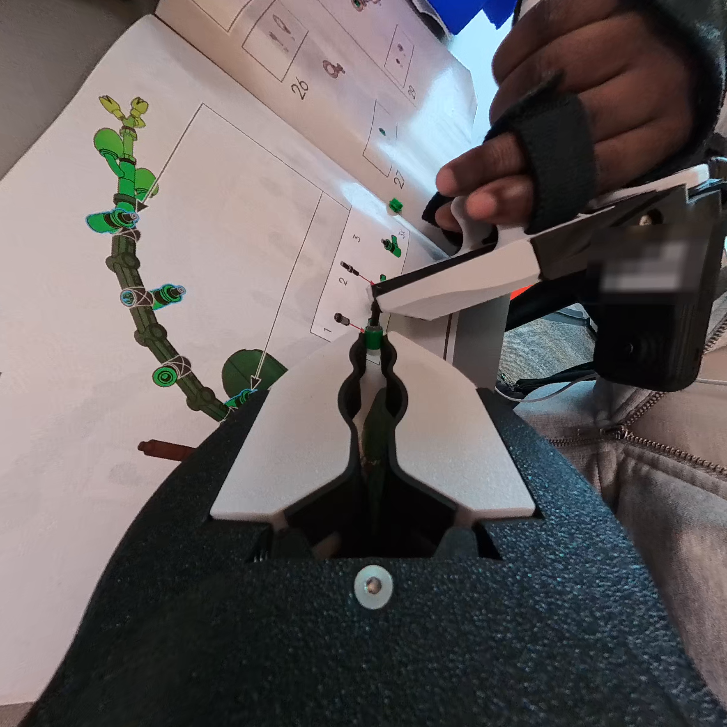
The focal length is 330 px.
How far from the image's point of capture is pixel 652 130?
116mm

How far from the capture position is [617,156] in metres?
0.12

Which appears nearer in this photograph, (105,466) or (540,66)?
(105,466)

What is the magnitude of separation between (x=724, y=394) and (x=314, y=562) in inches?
10.10

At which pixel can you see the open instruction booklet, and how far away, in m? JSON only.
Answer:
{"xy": [218, 228], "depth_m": 0.121}

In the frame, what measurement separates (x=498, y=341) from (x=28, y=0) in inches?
9.57

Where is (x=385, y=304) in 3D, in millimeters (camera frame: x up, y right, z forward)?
(23, 9, 127)

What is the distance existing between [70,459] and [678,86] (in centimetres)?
22.1

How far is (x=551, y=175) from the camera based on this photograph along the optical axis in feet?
0.36

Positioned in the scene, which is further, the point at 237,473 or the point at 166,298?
the point at 166,298

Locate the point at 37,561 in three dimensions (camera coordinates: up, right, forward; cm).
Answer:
(-4.5, -7.4, 7.9)

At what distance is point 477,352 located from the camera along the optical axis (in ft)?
0.66

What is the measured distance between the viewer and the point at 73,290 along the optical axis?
0.306 ft

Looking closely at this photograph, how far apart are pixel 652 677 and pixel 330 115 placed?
0.700ft

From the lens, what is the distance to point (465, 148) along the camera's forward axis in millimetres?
245

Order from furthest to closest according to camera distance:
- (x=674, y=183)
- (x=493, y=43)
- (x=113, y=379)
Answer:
(x=493, y=43) > (x=674, y=183) > (x=113, y=379)

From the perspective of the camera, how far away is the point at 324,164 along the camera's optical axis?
157mm

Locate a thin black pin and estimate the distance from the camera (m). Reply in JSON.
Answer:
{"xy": [375, 311], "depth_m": 0.131}

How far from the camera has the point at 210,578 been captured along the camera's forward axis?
0.185 feet
